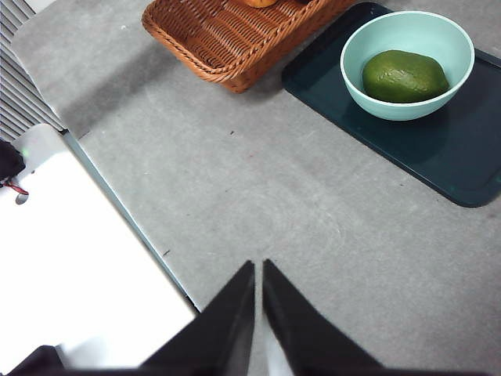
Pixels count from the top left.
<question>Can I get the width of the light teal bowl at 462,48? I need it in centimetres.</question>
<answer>roughly 11.8 cm</answer>
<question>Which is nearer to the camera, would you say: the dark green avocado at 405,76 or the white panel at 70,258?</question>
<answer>The dark green avocado is closer to the camera.</answer>
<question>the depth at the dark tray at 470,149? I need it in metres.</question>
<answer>0.343 m, roughly.</answer>
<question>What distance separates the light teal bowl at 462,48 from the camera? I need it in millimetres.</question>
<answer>That's 335 mm.</answer>
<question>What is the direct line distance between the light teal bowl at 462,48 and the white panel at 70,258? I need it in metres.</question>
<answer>~0.460 m</answer>
